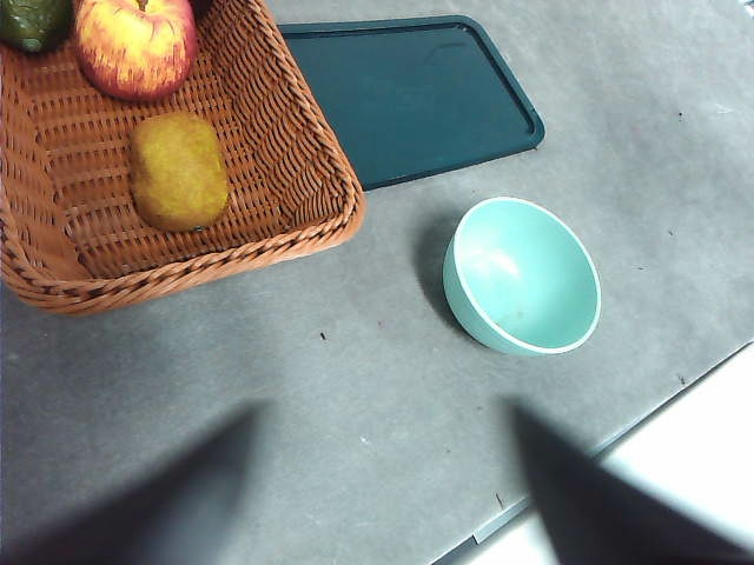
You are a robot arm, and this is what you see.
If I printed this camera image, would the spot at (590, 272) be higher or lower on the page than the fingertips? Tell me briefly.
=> The spot at (590, 272) is higher in the camera image.
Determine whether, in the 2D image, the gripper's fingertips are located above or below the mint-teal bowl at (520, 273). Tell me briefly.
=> In the 2D image, the gripper's fingertips are below the mint-teal bowl at (520, 273).
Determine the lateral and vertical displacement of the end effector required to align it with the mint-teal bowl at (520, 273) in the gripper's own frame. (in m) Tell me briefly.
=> Move 0.110 m right and 0.077 m down.
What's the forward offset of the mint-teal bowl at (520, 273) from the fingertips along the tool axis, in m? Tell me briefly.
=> That'd be 0.313 m.
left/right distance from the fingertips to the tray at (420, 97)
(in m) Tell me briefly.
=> 0.030 m right, approximately.
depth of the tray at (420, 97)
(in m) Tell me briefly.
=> Maybe 0.484 m.
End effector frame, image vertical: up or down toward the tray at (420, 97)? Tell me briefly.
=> The gripper should go up.
